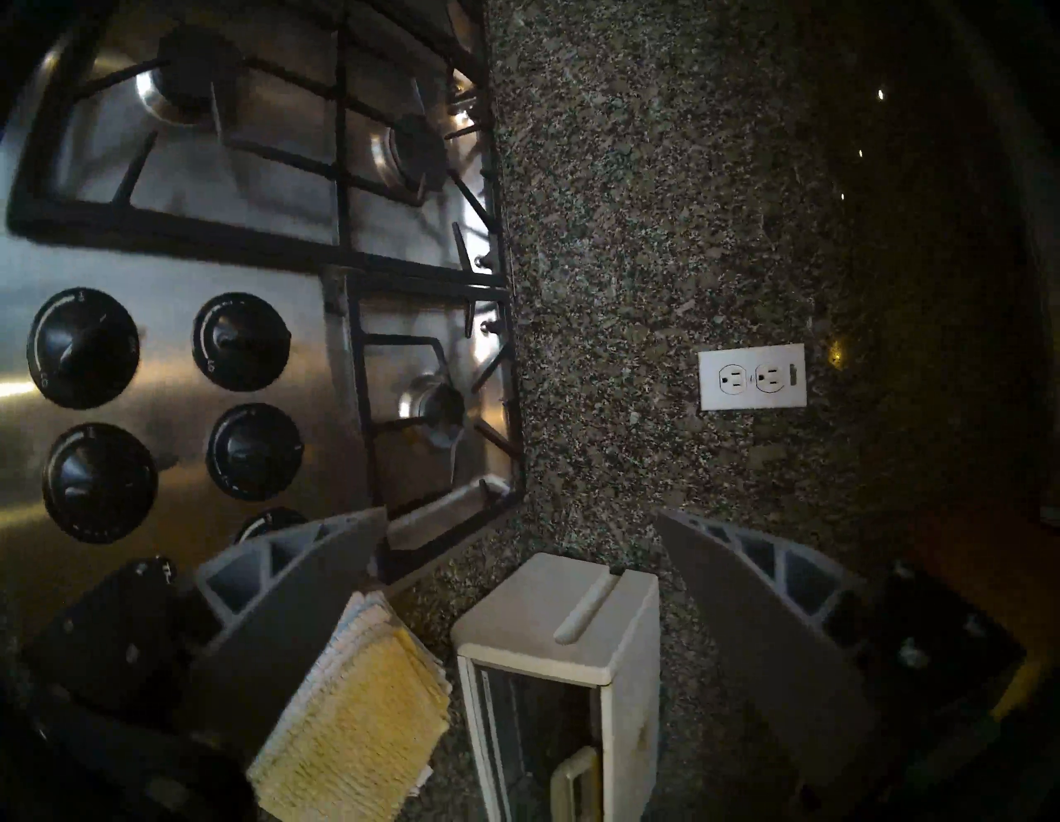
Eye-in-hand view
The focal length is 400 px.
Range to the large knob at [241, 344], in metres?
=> 0.252 m
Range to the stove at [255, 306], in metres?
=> 0.264 m
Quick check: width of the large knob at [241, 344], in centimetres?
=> 6.4 cm
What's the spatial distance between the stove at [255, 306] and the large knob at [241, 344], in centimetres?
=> 3.0 cm
